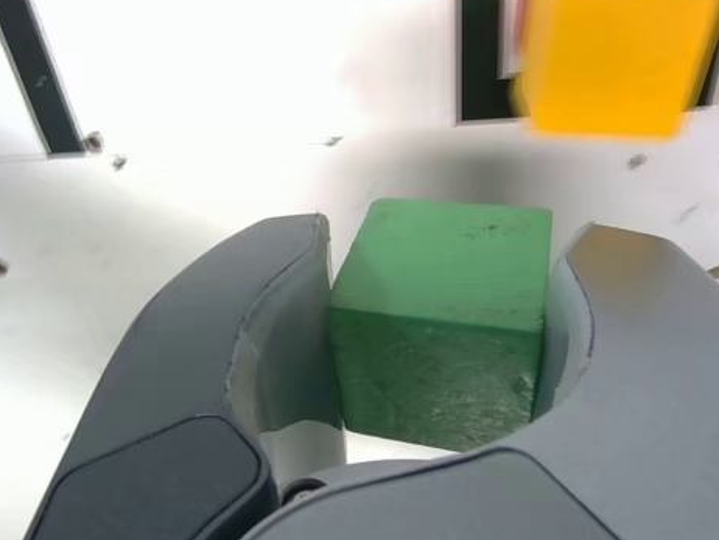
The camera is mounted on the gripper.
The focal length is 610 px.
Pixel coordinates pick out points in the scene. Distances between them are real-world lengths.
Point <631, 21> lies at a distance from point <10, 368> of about 37.3 centimeters.
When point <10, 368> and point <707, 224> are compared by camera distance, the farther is point <10, 368>.
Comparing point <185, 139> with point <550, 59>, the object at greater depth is point <185, 139>.
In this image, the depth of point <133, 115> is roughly 26.5 centimeters.
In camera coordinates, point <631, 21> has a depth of 15.7 centimeters.
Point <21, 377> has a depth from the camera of 36.7 centimeters.
